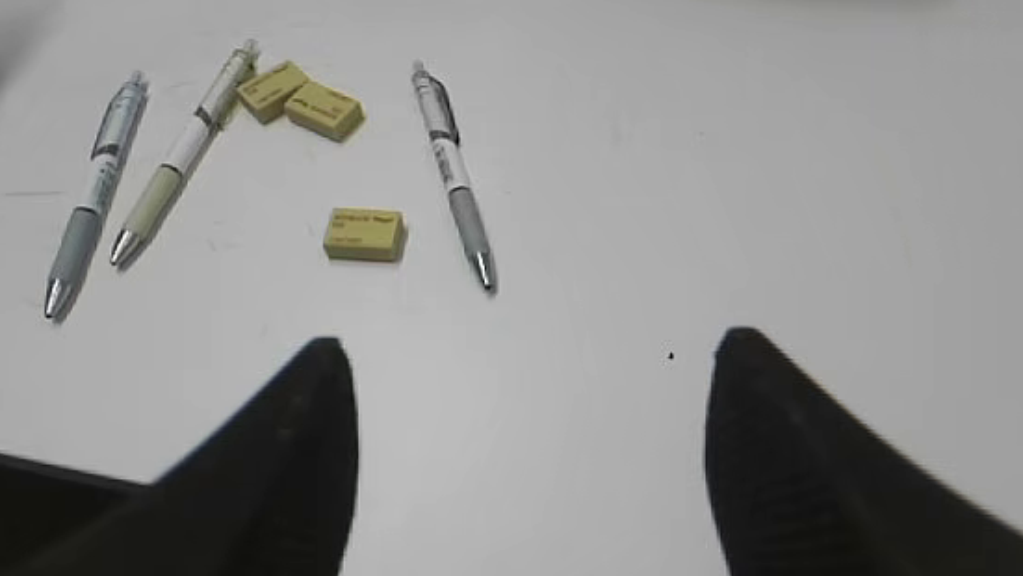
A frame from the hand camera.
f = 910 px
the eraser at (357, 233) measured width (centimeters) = 2
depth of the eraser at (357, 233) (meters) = 0.38
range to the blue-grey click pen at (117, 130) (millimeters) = 430
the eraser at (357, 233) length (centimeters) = 3
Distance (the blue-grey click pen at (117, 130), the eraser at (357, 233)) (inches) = 5
